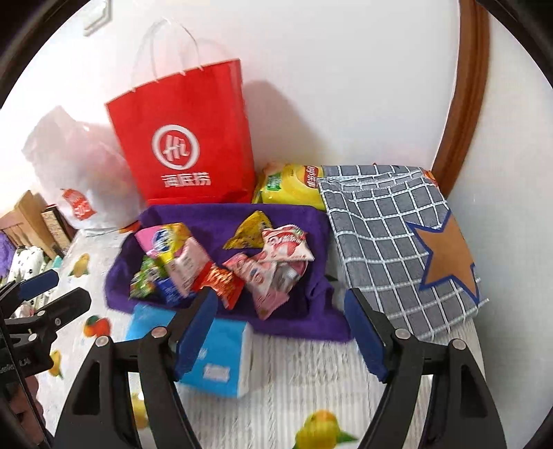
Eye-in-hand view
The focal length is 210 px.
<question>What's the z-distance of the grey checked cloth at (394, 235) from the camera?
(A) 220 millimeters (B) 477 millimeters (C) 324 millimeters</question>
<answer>C</answer>
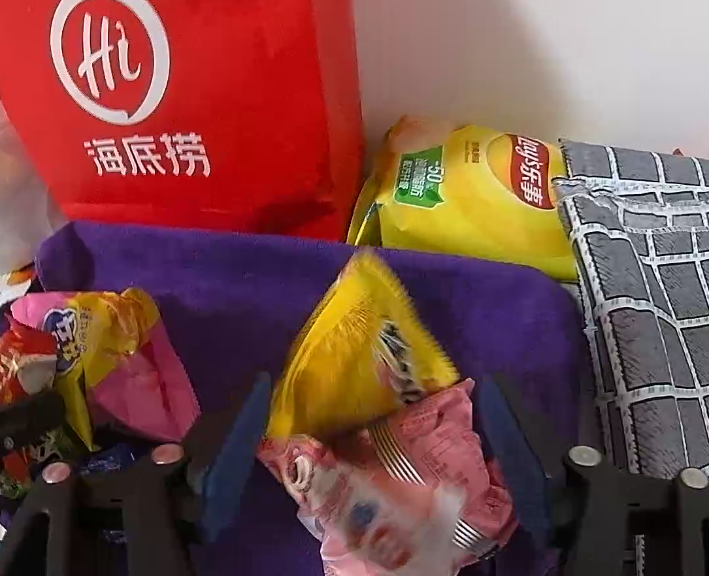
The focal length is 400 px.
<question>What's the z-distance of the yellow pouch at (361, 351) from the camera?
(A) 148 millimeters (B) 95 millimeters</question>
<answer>A</answer>
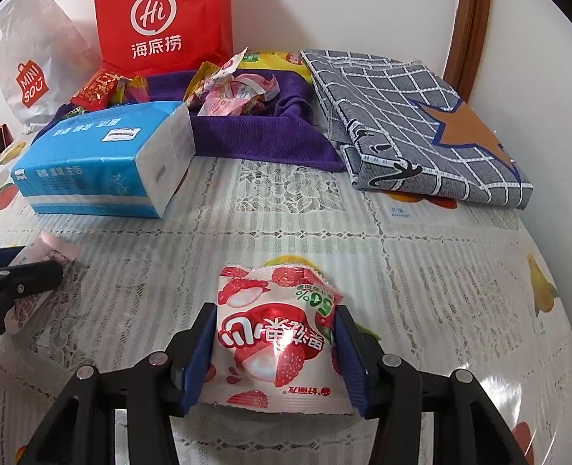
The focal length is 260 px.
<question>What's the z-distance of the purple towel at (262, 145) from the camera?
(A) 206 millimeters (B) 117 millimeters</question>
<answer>A</answer>
